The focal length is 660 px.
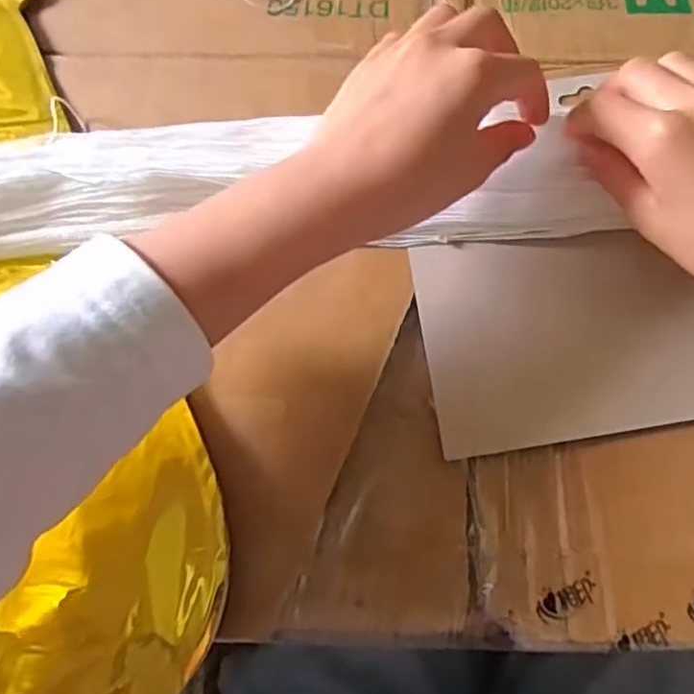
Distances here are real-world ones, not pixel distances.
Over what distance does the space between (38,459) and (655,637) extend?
0.657 ft

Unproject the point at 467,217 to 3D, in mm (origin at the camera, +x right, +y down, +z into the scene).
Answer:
(51, -55, 264)

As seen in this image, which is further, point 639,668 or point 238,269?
point 639,668

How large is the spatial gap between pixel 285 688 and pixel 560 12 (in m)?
0.379

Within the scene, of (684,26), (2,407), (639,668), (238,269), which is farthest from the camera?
(639,668)

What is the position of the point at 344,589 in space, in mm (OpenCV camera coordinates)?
(1, 82, 245)

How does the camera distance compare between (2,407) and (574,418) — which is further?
(574,418)

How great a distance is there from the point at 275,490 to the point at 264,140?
0.142 meters

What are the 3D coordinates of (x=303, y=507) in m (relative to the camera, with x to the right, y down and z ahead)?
(-0.014, 0.055, 0.251)

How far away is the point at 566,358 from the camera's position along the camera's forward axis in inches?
10.17

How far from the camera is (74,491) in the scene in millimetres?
206

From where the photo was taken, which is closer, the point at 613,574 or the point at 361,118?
the point at 361,118

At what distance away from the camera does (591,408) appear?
24.9 centimetres

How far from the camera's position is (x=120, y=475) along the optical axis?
0.252m

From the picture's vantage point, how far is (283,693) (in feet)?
1.245

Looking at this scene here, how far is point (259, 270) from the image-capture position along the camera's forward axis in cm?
20.0

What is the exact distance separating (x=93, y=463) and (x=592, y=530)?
167 millimetres

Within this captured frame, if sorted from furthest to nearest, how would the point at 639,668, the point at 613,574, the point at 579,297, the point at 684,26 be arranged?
the point at 639,668
the point at 684,26
the point at 579,297
the point at 613,574

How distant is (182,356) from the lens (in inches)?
7.65

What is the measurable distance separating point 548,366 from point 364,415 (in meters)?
0.075

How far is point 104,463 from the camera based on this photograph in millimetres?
208

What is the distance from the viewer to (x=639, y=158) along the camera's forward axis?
20.9 cm

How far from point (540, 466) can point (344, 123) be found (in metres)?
0.144
